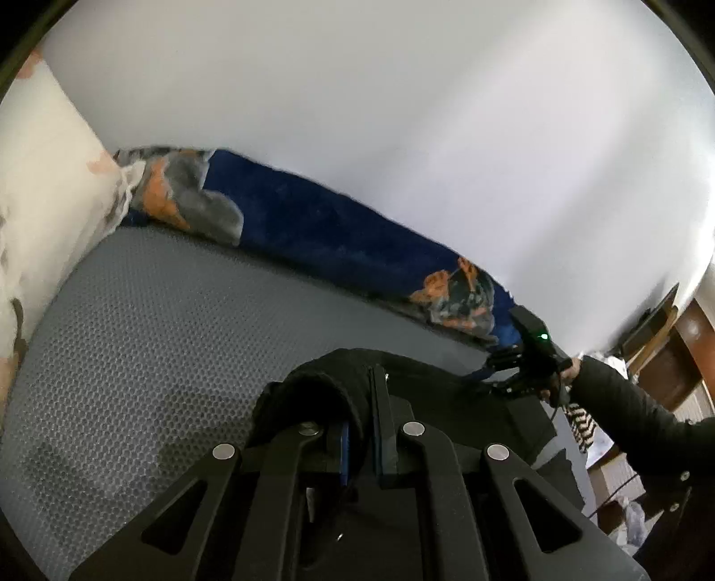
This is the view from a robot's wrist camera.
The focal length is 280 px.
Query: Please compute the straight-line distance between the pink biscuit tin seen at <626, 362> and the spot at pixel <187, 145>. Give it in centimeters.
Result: not in frame
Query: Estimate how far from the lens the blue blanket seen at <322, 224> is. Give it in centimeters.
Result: 30.8
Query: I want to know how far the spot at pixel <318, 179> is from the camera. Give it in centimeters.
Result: 35.9
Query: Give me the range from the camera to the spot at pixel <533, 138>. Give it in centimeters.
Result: 35.1
